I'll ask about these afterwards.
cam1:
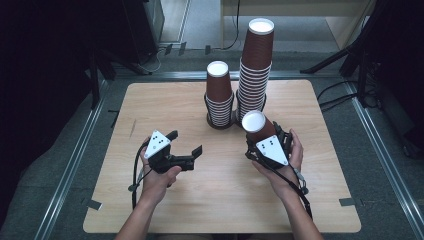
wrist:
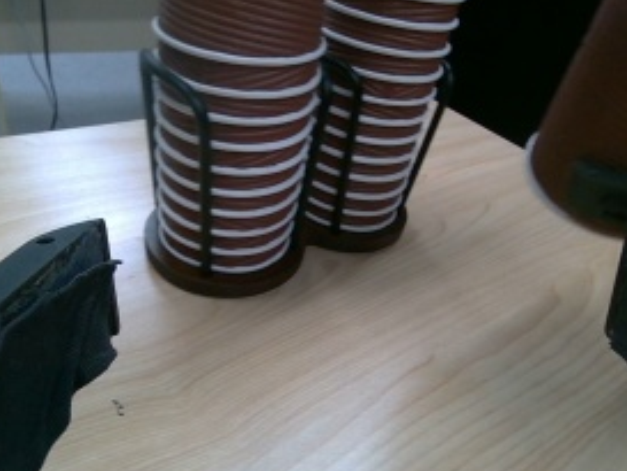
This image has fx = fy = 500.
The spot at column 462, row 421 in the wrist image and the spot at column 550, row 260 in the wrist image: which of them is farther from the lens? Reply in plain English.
It's the spot at column 550, row 260 in the wrist image.
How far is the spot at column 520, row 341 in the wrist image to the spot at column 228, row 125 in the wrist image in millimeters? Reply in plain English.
Best guess: 224 mm.
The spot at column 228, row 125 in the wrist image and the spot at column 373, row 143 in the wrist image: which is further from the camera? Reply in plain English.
The spot at column 373, row 143 in the wrist image is the more distant one.
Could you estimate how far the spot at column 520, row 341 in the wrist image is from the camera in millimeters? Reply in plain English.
Its depth is about 318 mm.
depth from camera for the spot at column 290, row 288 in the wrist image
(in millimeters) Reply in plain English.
It's 321 mm away.
